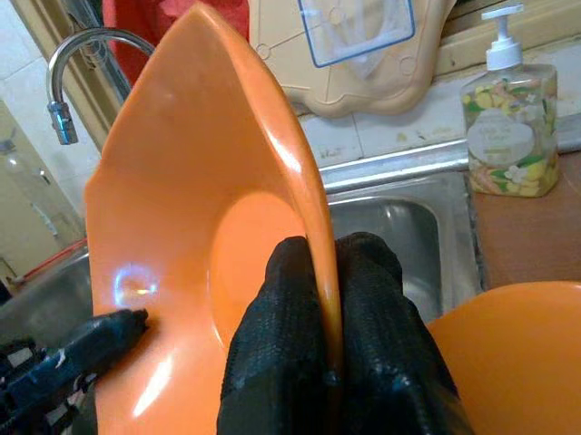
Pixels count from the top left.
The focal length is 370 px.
Pixel 85,116 lies at roughly 70.4cm from the camera.
The soap dispenser @ 510,117 lies at roughly 34.0cm from the camera.
Pixel 509,271 lies at roughly 29.4cm from the camera.
Pixel 63,301 lies at roughly 68.5cm from the camera.
